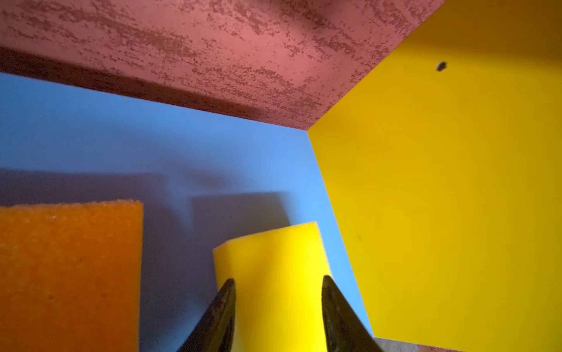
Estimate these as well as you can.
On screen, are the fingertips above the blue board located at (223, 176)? Nope.
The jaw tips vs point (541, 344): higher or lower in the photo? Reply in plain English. The jaw tips are higher in the photo.
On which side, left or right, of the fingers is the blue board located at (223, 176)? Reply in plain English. To grasp the blue board located at (223, 176), the jaws have to slide left.
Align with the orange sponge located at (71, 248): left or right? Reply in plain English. For alignment with the orange sponge located at (71, 248), the direction of travel is left.
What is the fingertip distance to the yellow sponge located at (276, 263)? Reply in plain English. The yellow sponge located at (276, 263) lies roughly 0.8 in from the fingertips.
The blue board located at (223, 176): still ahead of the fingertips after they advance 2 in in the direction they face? yep
